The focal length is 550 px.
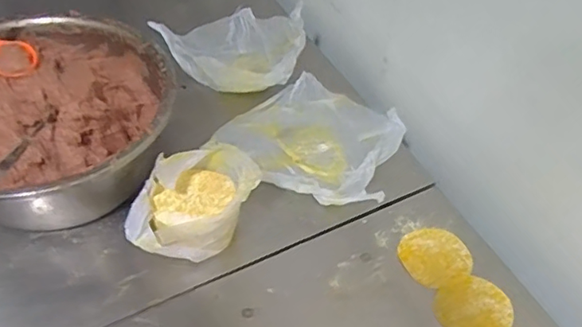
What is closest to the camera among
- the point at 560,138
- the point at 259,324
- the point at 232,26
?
the point at 259,324

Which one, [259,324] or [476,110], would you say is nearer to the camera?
[259,324]

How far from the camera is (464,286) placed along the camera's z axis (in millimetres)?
589

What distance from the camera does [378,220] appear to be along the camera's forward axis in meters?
0.646

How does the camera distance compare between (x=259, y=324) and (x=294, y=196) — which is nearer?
(x=259, y=324)

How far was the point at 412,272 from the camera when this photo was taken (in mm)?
600

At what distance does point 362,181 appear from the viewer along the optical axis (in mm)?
655

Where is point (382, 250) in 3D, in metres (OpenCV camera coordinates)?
(0.105, 0.100, 0.618)

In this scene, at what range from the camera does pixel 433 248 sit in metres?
0.620

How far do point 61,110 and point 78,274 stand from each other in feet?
0.574

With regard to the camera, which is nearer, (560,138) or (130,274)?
(130,274)

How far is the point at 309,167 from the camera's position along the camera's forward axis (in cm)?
70.0

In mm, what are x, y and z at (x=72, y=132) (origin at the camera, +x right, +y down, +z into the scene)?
(-230, -32, 592)

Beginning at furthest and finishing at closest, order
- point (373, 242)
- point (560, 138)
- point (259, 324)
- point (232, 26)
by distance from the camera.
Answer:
point (232, 26)
point (560, 138)
point (373, 242)
point (259, 324)

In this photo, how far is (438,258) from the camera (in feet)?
2.001

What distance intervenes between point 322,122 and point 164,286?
302 millimetres

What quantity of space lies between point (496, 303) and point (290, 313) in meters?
0.225

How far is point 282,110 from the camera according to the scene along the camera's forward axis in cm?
75.5

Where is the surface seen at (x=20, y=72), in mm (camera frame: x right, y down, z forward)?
(-280, -94, 590)

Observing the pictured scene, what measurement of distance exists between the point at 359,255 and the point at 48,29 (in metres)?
0.470

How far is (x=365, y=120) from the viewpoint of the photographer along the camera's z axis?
71.7cm

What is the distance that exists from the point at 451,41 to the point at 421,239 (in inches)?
11.11

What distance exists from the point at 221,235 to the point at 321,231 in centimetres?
12.2
